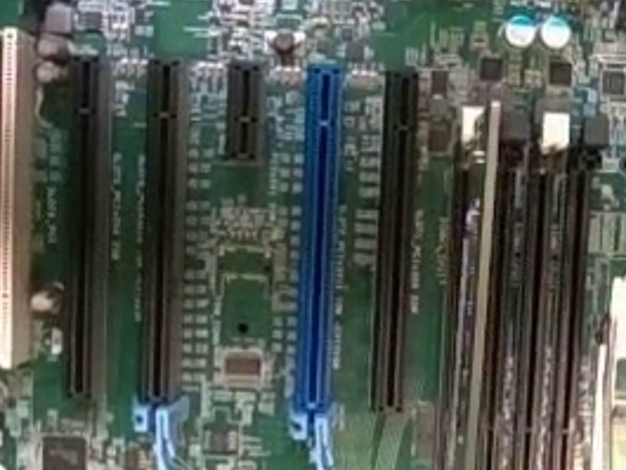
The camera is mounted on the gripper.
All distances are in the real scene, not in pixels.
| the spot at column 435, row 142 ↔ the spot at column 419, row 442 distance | 0.082 m |
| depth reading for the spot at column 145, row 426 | 0.238 m |
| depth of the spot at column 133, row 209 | 0.253 m |
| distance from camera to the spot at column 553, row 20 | 0.241 m |
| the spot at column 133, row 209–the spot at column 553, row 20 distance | 0.121 m |
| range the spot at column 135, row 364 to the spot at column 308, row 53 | 0.096 m |
